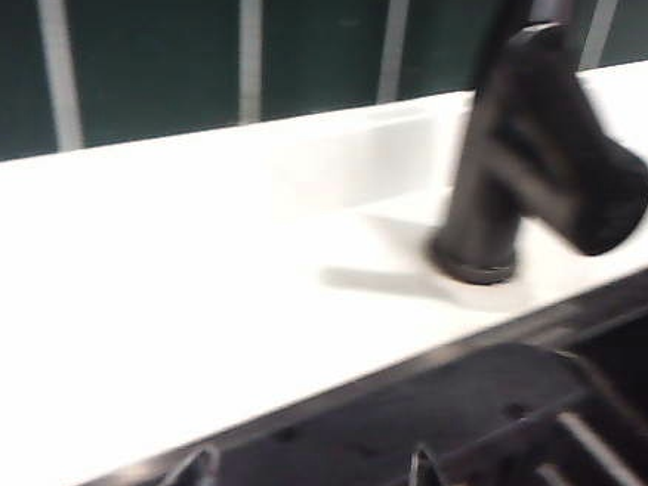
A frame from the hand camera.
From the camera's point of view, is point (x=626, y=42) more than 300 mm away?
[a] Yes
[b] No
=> [a] Yes
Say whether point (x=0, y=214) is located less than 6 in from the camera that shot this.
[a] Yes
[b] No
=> [b] No
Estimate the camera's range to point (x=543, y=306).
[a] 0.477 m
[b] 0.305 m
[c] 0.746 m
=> [b] 0.305 m
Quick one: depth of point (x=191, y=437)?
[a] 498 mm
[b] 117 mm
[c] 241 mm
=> [c] 241 mm
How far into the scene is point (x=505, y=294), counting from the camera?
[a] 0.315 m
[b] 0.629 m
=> [a] 0.315 m
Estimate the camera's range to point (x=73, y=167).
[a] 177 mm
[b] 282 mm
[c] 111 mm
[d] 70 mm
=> [b] 282 mm
